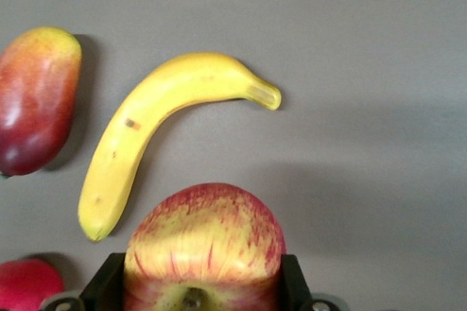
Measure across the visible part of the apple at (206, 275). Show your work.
Actual size ≈ 5.9 cm
Edge pixels: (124, 275), (279, 275)
Size in pixels = 279 - 124 = 155 px
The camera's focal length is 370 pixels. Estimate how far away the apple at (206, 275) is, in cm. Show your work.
Depth = focal length * actual size / size in pixels = 370 * 5.9 / 155 = 14.1 cm
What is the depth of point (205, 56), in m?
0.266
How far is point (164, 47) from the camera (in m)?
0.300
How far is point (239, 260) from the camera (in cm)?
13.1
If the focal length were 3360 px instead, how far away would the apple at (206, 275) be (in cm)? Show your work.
Depth = focal length * actual size / size in pixels = 3360 * 5.9 / 155 = 127.9 cm
